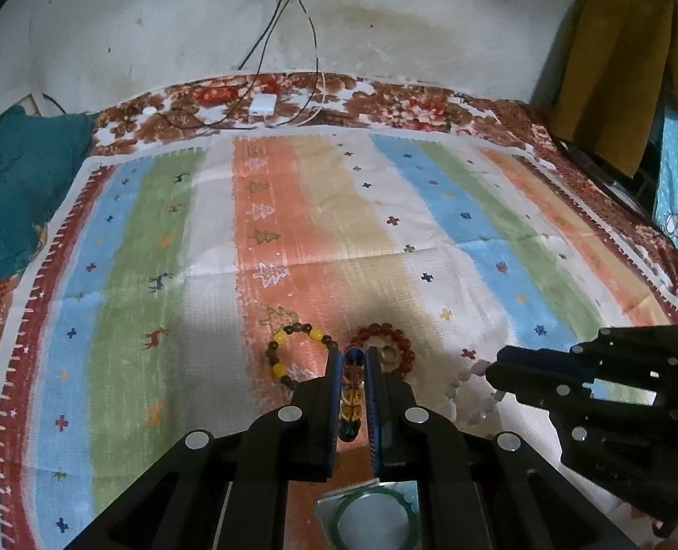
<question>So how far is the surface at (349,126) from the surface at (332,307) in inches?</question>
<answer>22.5 inches</answer>
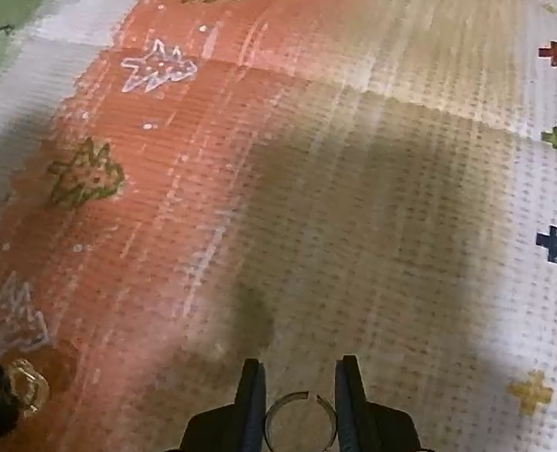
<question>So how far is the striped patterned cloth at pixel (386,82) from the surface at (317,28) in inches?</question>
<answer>2.0 inches</answer>
